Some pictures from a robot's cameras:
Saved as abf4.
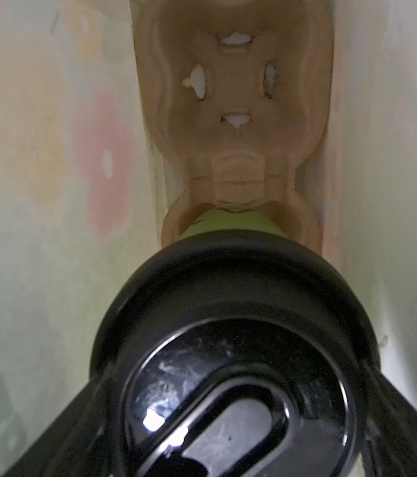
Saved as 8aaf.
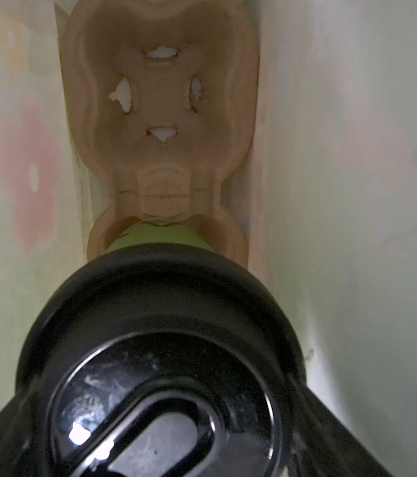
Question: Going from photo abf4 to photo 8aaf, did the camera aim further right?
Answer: yes

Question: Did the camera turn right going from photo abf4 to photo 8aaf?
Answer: yes

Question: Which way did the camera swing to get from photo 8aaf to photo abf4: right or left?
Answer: left

